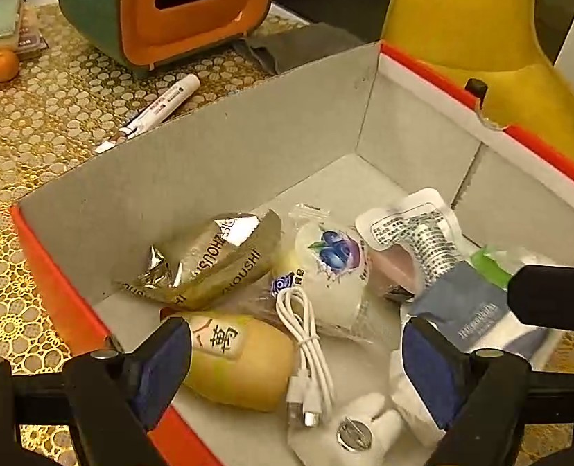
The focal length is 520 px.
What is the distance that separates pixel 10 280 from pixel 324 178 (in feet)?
0.802

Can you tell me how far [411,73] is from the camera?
346 mm

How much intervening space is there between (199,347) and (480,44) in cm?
45.9

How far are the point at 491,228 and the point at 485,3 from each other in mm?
288

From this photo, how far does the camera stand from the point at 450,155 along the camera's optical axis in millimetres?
356

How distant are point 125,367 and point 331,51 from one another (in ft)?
1.610

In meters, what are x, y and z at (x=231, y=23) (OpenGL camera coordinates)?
(-0.057, 0.213, -0.499)

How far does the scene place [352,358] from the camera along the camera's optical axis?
302 millimetres

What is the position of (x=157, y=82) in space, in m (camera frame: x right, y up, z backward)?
(-0.124, 0.142, -0.471)

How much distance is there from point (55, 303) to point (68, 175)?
61 millimetres

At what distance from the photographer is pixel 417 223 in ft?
1.049

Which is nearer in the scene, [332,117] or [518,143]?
[518,143]

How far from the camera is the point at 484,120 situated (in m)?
0.323

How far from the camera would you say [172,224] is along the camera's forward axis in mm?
313

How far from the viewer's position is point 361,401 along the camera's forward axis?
0.265 metres

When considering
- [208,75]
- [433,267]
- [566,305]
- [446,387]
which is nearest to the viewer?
[446,387]

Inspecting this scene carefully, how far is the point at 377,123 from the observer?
1.301 feet

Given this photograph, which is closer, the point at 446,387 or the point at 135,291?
the point at 446,387

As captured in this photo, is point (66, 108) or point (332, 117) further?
point (66, 108)

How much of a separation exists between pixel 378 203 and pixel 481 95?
0.146 m

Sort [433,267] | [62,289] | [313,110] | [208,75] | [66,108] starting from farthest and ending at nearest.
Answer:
[208,75]
[66,108]
[313,110]
[433,267]
[62,289]

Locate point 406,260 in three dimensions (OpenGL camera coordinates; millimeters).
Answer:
(72, -17, -308)

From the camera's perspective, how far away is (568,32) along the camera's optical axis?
34.72 inches
